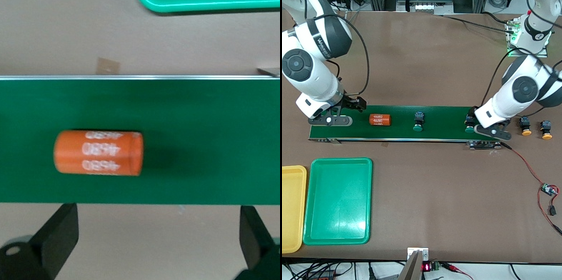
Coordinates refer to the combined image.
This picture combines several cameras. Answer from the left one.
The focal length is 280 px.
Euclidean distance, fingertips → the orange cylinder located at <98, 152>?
12.7 cm.
